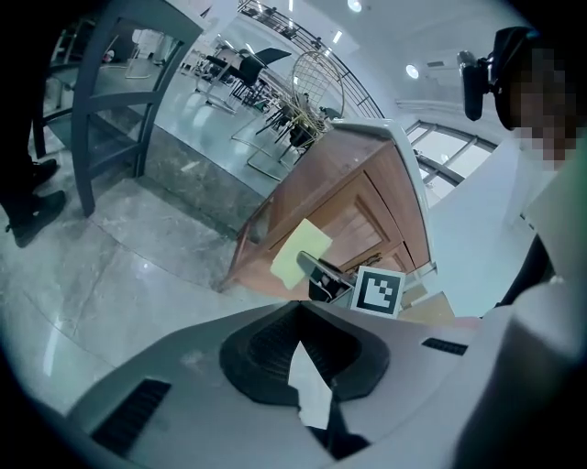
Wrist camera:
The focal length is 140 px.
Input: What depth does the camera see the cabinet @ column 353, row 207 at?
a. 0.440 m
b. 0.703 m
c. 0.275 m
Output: c.
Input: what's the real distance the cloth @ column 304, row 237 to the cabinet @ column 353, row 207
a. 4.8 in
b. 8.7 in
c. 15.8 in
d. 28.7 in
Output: a.
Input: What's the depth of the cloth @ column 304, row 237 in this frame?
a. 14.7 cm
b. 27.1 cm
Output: b.
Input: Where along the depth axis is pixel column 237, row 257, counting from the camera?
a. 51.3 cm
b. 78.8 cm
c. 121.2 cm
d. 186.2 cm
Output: a.
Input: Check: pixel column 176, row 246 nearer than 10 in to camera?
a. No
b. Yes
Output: a.
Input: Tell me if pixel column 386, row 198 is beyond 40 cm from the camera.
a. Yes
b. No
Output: b.
